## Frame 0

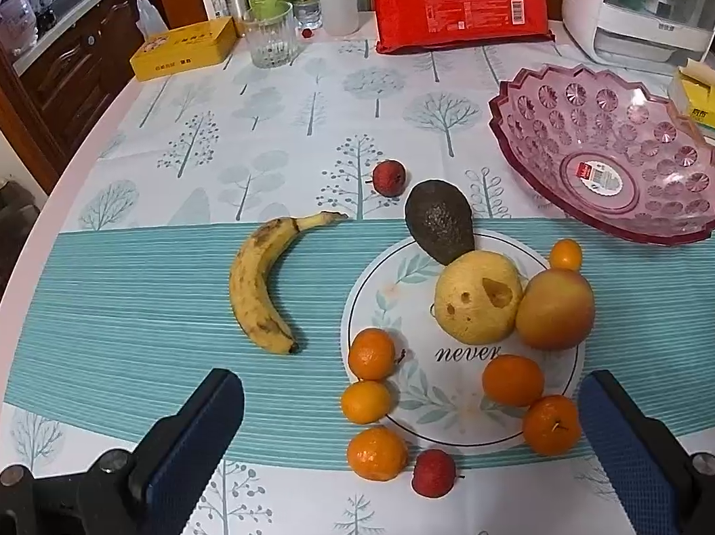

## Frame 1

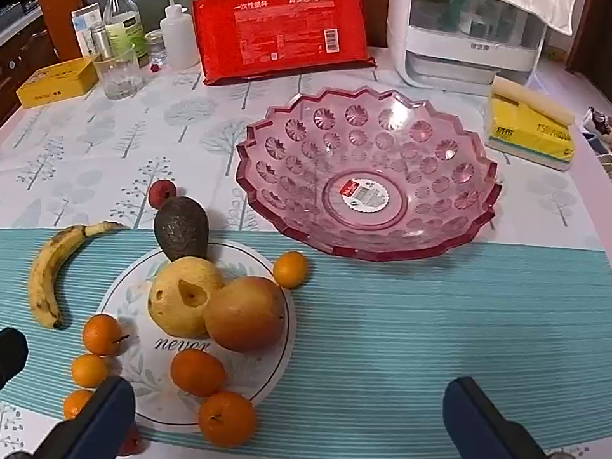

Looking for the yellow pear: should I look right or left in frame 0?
Right
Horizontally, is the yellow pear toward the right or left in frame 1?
Left
